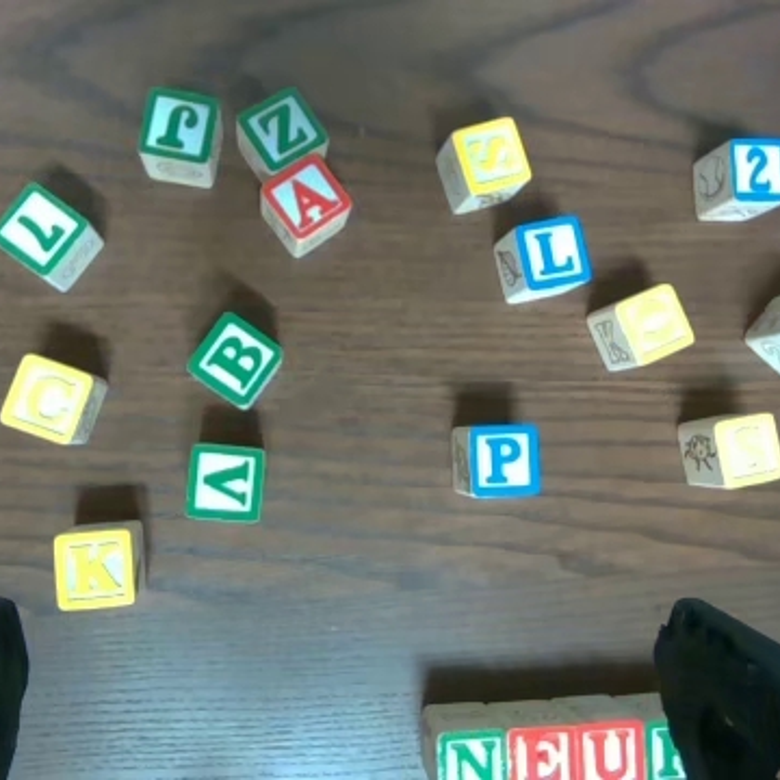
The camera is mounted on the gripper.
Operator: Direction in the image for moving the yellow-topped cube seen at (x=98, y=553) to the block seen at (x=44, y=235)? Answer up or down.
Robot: Up
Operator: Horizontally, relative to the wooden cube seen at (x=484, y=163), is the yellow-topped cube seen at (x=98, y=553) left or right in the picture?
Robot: Left
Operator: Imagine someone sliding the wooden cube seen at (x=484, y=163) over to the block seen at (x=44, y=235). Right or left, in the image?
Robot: Left
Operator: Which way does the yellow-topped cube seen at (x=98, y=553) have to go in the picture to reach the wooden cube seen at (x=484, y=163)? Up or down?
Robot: Up
